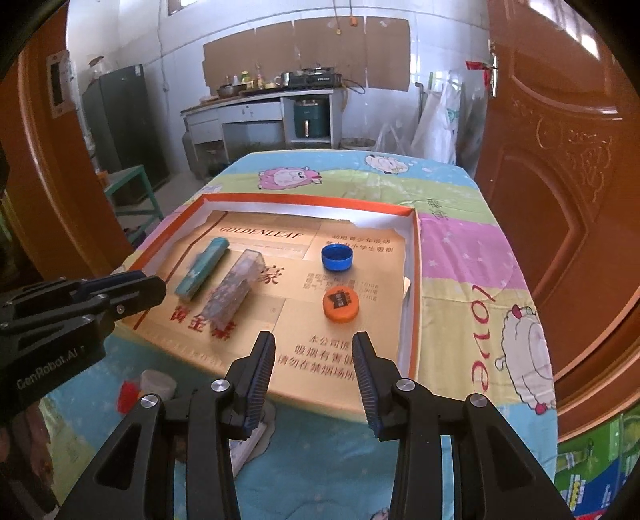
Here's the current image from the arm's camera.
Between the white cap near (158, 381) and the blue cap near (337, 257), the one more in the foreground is the white cap.
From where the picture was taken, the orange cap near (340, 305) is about 19.7 centimeters away.
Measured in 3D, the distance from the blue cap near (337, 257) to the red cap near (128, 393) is 23.4 centimeters.
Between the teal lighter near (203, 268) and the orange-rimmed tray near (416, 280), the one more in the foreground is the orange-rimmed tray.
